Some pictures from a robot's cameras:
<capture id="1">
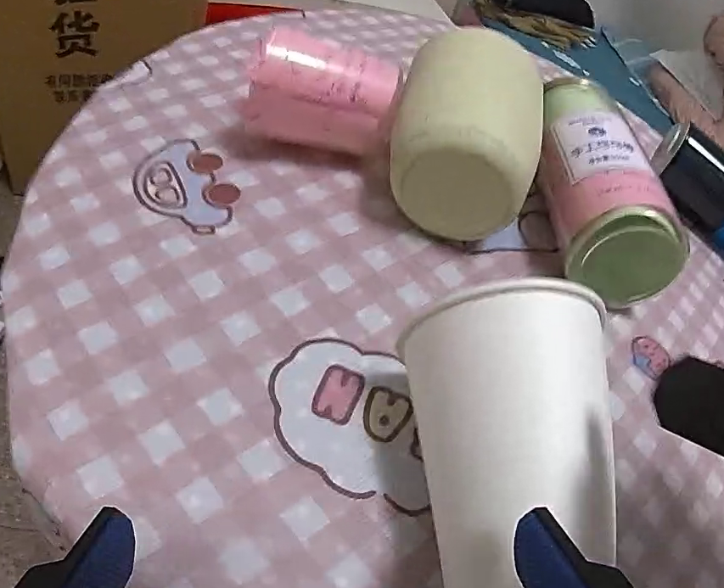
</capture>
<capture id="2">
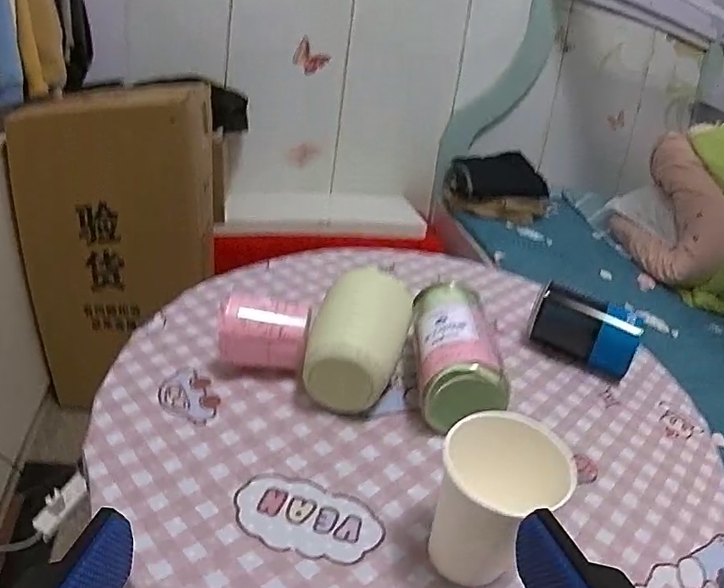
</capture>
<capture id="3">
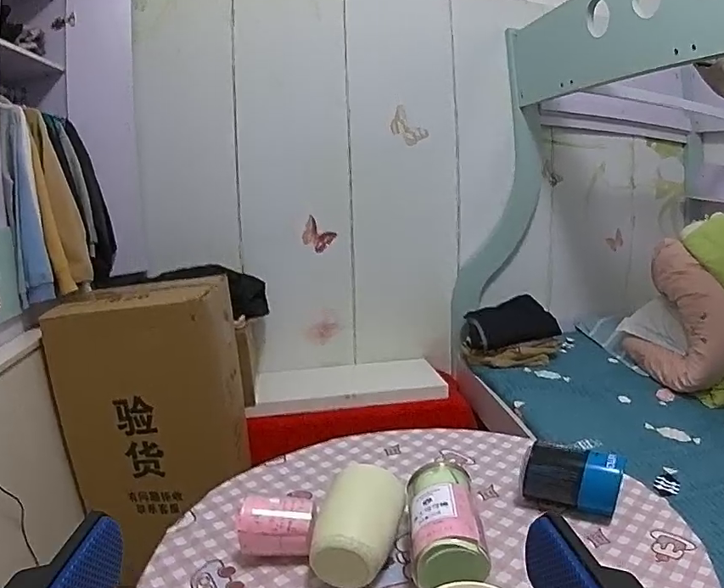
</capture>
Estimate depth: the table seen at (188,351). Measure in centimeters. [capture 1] It's roughly 18.5 cm from the lens.
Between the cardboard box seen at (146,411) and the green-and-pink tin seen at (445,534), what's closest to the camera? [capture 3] Going with the green-and-pink tin.
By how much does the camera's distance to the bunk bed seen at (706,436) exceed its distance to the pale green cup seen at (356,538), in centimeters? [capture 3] The bunk bed seen at (706,436) sits 77.4 cm further back.
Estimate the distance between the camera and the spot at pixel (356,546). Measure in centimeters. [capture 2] It's 29.6 cm away.
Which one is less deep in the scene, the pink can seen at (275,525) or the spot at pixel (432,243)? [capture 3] It's the pink can seen at (275,525).
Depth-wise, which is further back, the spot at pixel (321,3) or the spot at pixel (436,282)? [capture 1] I'd go with the spot at pixel (321,3).
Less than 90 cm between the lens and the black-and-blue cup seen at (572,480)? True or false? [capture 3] True.
